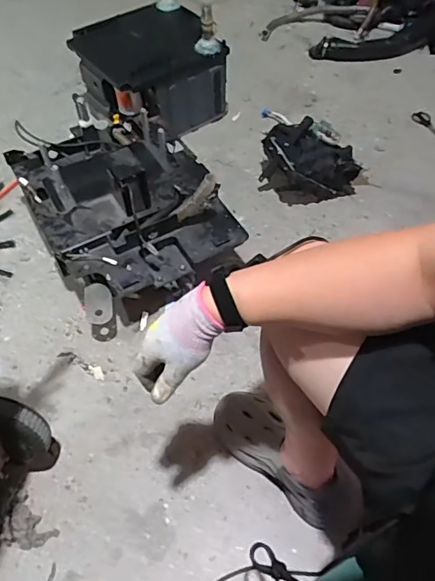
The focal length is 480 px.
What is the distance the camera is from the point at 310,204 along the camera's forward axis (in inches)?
52.18

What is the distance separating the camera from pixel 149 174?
117.3 cm

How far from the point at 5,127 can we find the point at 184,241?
2.756 feet

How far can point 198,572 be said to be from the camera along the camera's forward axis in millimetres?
856

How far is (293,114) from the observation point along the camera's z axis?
1.576 metres

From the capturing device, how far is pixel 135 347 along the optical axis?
3.639ft

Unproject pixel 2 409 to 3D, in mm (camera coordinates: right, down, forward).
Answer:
(-369, 203, 844)

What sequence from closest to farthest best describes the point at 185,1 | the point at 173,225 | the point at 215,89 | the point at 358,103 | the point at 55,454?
the point at 55,454
the point at 173,225
the point at 215,89
the point at 358,103
the point at 185,1

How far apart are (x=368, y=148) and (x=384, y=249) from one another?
3.679 ft

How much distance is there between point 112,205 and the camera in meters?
1.122

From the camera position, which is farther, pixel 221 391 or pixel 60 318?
pixel 60 318

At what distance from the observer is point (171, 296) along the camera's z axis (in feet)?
3.770

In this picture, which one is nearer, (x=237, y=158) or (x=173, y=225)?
(x=173, y=225)

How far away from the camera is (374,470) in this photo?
55.3cm

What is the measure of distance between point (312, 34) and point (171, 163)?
1.041 meters

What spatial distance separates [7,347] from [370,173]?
1073mm

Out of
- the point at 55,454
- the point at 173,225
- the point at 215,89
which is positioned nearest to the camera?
the point at 55,454

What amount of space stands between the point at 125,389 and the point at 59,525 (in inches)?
10.84

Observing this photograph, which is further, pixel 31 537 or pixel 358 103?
pixel 358 103

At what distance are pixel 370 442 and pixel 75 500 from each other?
0.610 meters

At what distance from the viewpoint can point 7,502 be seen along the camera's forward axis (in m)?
0.884

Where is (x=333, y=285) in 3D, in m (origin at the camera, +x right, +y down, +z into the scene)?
(0.119, -0.006, 0.492)

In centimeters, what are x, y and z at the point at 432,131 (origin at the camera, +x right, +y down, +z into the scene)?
(69.8, -51.8, 153.3)
